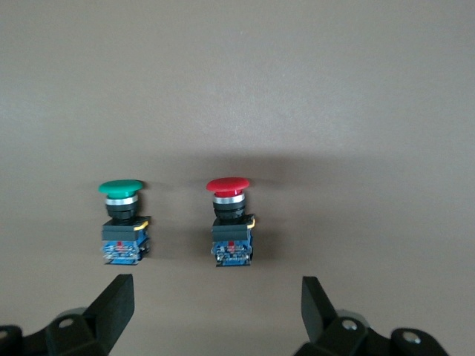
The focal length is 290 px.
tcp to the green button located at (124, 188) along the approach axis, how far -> Counting only the direction the gripper points, the green button located at (124, 188) is ahead of the jaw tips by 4.0 in.
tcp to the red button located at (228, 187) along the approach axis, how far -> Counting only the direction the gripper points, the red button located at (228, 187) is ahead of the jaw tips by 3.5 in.
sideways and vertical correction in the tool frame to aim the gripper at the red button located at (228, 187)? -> The alignment correction needed for the red button located at (228, 187) in the tool frame is 0.1 in right and 1.7 in up.
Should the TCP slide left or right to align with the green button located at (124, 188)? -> For alignment with the green button located at (124, 188), the direction of travel is left.
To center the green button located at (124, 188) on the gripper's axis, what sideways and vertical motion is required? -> The sideways and vertical offset from the gripper's axis to the green button located at (124, 188) is 3.6 in left and 1.6 in up.
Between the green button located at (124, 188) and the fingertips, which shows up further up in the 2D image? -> In the 2D image, the green button located at (124, 188) appears further up.
